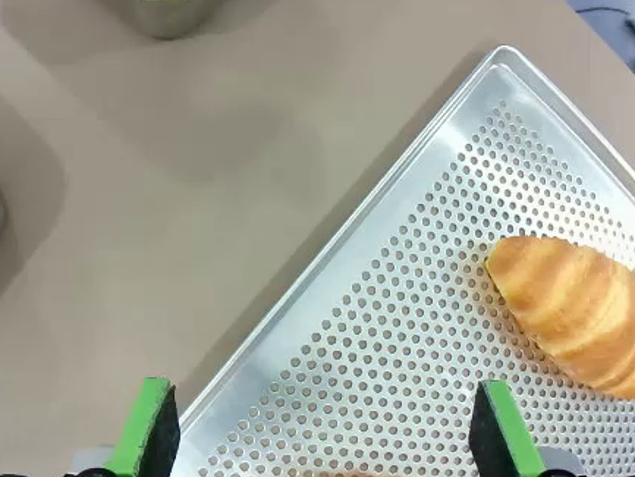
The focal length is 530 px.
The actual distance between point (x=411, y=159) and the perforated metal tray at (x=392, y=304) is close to eight centimetres.
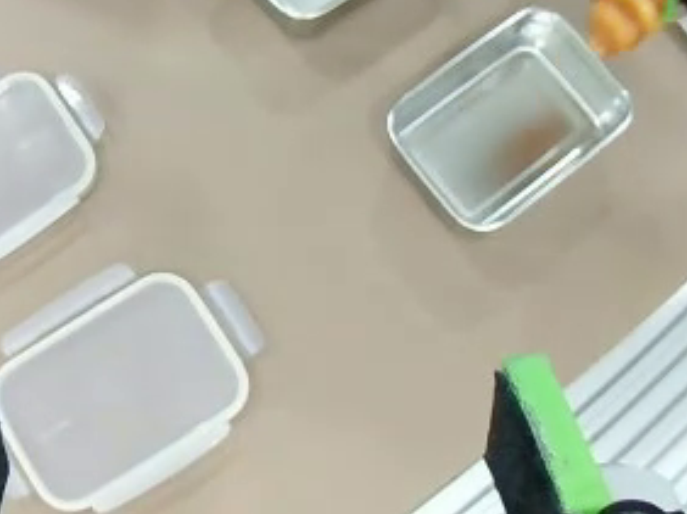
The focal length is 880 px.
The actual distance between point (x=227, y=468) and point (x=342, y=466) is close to nine centimetres.
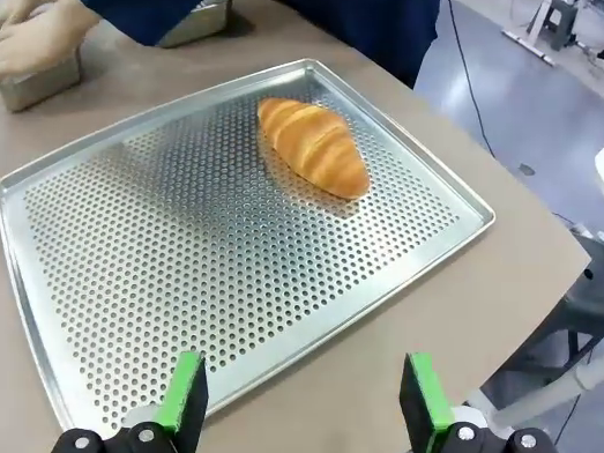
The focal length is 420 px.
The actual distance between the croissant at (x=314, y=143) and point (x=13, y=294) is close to twenty-nine centimetres.
